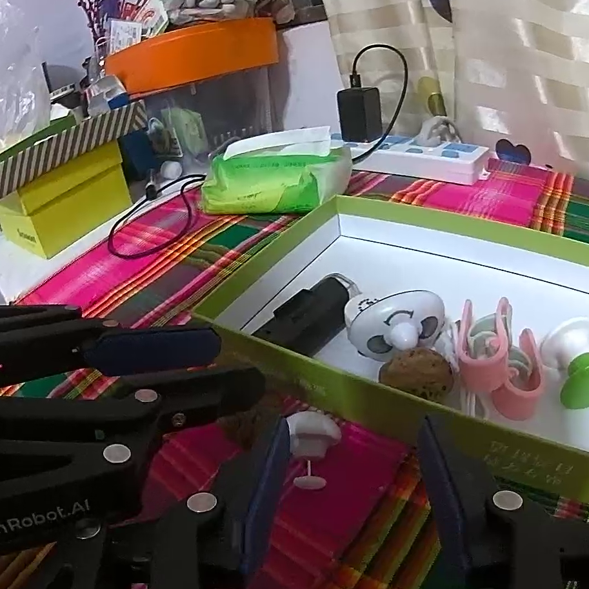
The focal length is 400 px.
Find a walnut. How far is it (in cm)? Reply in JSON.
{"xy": [417, 375], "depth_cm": 15.7}
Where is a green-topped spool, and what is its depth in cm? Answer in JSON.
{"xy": [588, 374], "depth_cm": 14.9}
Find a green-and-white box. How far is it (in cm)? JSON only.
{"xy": [481, 442], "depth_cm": 13.6}
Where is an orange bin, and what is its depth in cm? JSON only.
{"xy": [198, 51], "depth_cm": 38.7}
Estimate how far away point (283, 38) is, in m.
0.498
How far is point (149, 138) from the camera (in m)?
0.525
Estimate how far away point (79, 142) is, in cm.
34.2
